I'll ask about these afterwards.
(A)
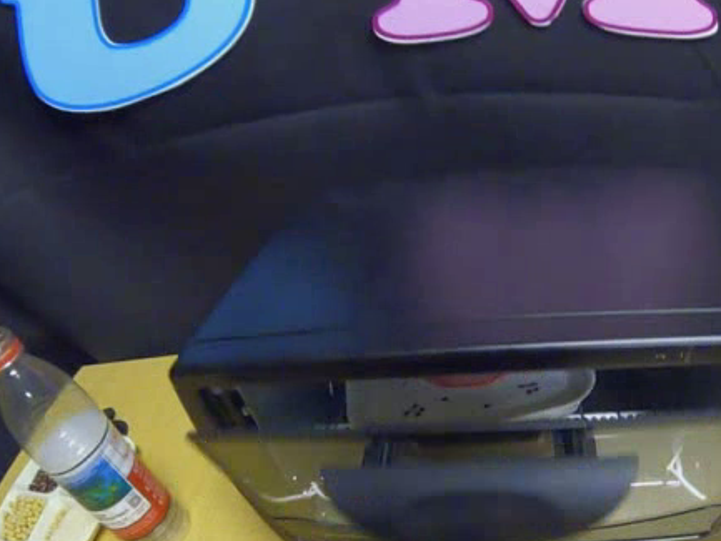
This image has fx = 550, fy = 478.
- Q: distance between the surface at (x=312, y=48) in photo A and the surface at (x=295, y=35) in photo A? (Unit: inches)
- 1.0 inches.
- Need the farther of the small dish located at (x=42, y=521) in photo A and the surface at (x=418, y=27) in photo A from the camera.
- The surface at (x=418, y=27) in photo A.
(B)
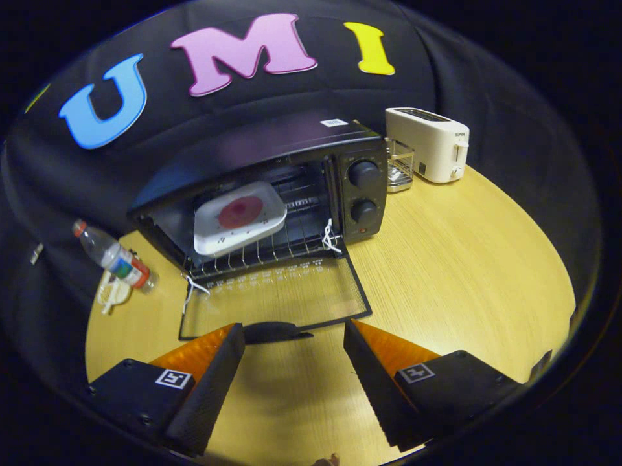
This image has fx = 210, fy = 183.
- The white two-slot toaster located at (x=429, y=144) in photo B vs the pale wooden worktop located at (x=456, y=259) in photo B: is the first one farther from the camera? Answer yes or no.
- Yes.
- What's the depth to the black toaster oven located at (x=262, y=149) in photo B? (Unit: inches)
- 8.1 inches.
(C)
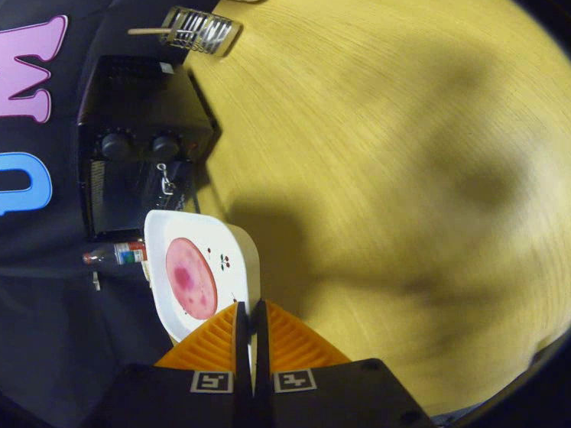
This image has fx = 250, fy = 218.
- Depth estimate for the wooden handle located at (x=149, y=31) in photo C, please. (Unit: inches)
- 9.4 inches.
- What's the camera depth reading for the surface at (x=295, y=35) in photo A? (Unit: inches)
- 20.3 inches.
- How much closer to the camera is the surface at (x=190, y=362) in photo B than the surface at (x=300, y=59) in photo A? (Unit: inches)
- 17.7 inches.
